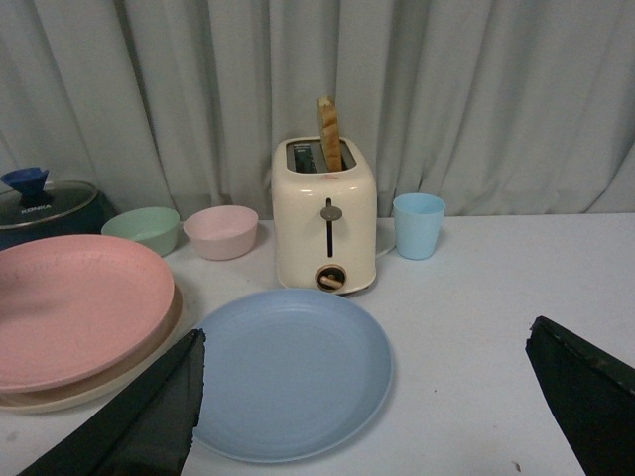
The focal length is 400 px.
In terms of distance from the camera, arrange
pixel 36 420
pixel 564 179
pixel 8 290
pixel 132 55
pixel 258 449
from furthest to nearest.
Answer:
pixel 564 179, pixel 132 55, pixel 8 290, pixel 36 420, pixel 258 449

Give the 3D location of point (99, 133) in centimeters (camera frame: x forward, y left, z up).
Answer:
(61.6, 34.3, 17.2)

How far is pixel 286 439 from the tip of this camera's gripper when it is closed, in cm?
29.5

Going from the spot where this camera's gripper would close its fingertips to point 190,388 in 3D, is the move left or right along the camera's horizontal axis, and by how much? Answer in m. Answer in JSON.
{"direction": "left", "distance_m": 0.038}

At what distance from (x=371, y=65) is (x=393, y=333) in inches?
14.56

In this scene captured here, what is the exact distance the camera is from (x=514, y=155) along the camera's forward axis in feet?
2.100

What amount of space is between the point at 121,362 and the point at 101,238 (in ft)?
0.722

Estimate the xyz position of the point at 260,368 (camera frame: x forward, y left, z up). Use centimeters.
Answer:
(42.2, 6.1, -13.4)

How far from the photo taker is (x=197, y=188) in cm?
68.3

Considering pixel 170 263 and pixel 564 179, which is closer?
pixel 170 263

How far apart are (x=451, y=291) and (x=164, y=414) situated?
503mm

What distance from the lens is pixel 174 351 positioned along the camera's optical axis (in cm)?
9.0

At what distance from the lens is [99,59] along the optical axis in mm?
559

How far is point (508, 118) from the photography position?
618 millimetres

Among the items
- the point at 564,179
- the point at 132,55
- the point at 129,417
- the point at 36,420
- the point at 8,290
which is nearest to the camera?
the point at 129,417

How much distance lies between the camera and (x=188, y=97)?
0.589 meters

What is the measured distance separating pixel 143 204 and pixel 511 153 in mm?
630

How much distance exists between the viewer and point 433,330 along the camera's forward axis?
47.3 cm

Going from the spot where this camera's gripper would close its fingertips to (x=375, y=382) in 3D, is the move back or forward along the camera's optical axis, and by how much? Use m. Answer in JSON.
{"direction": "forward", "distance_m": 0.291}

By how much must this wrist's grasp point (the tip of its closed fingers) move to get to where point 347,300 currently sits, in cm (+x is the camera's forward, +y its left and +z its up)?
(37.9, -2.8, -4.8)

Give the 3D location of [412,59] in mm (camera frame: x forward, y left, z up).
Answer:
(576, -138, 270)

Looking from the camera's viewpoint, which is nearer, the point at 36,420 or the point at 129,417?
the point at 129,417

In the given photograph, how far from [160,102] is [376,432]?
1.788 feet

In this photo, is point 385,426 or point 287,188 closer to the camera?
point 385,426

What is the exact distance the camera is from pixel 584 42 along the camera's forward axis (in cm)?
55.1

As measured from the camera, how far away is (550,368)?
0.089 metres

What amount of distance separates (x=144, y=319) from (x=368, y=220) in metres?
0.304
